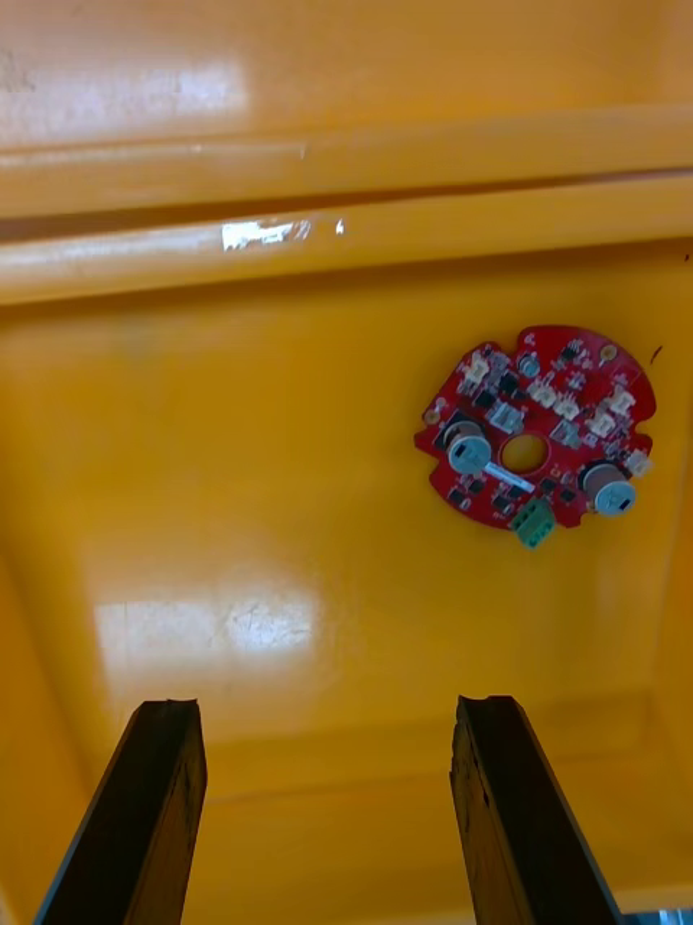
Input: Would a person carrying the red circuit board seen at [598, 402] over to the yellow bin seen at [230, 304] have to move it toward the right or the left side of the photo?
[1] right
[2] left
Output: 2
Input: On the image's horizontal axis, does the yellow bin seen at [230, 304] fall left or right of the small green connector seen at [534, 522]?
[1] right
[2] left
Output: 2
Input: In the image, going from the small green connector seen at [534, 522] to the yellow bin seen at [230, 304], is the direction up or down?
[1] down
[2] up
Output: 2
